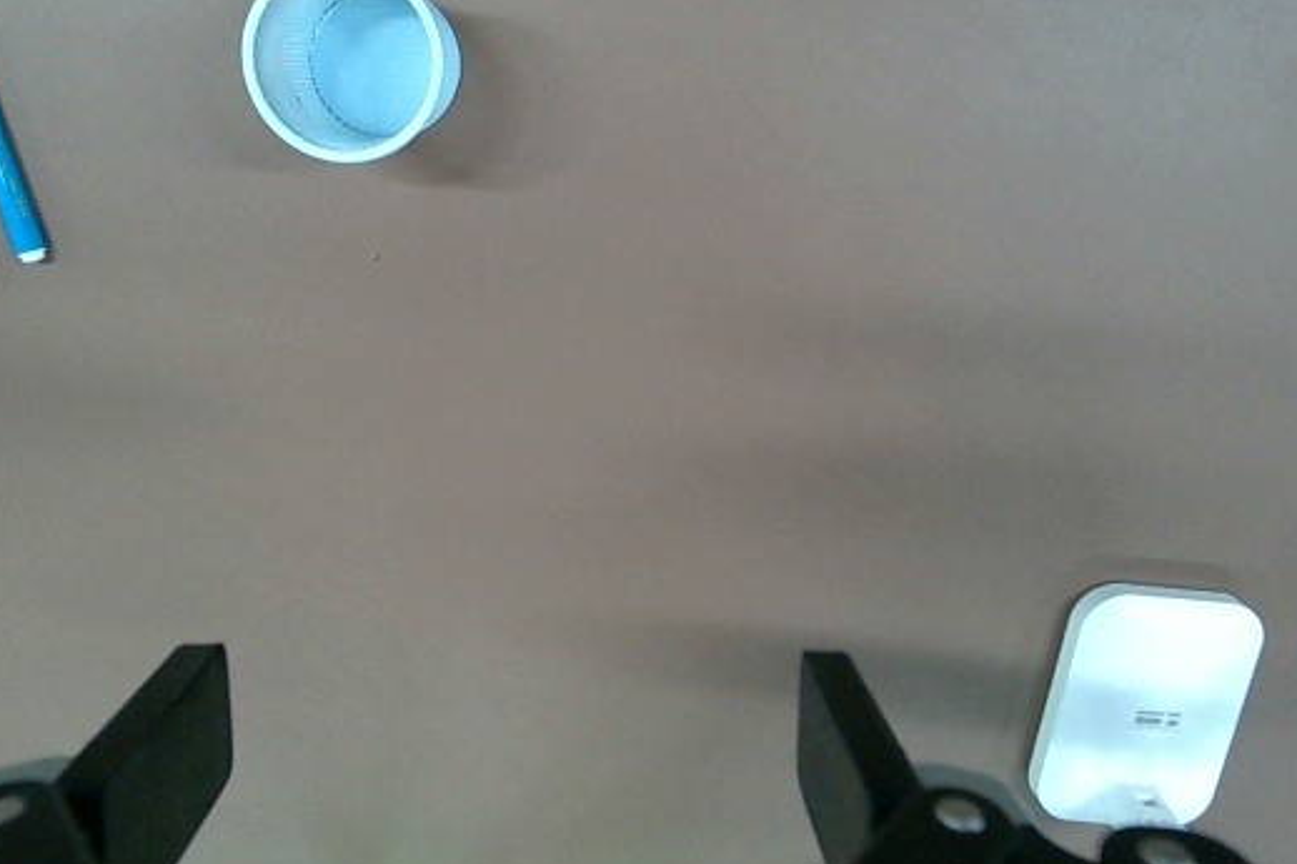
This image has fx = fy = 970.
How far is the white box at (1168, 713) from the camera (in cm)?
64.7
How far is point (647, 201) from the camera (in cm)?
54.5
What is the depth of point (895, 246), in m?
0.553
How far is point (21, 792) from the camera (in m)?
0.111
